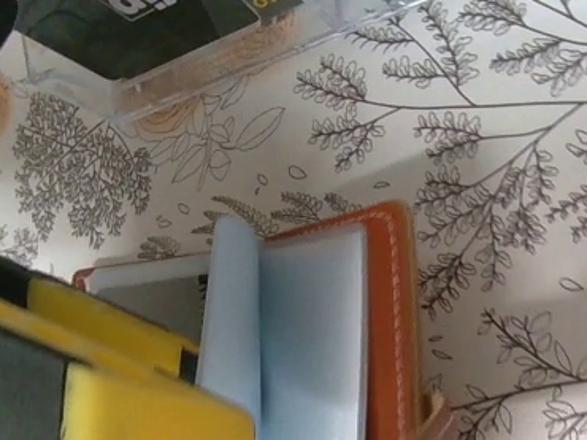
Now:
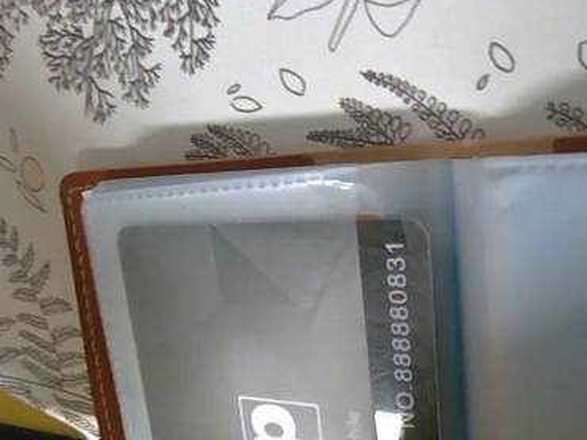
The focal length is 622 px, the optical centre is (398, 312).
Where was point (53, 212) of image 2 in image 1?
hidden
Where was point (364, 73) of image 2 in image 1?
[212, 198]
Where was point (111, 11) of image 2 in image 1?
[103, 193]
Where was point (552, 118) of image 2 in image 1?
[284, 200]
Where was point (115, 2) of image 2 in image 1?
[105, 189]
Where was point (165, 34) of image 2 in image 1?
[128, 199]
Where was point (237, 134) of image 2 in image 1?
[161, 239]
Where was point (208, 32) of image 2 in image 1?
[147, 194]
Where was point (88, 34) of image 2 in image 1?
[92, 206]
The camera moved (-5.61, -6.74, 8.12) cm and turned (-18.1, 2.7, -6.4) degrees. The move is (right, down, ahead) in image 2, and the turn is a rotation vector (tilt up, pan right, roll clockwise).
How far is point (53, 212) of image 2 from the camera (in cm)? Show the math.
In image 1: hidden, so can't triangulate
Depth by eye ≈ 13.4 cm
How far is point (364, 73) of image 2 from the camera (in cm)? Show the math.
In image 1: (212, 198)
Lens distortion: small
With the camera's turn undone = (212, 198) rotated by (18.1, -2.7, 6.4) degrees = (182, -55)
Disparity in x = 182 - 364 = -182 px
Pixels from centre = 182 - 398 = -216 px
Depth = (focal length * move right - pixels from centre * move ahead) / disparity = (622 * (-5.61) - (-216) * 8.12) / (-182) = (-3489.42 - (-1753.92)) / (-182) = -1735.5 / (-182) = 9.5 cm
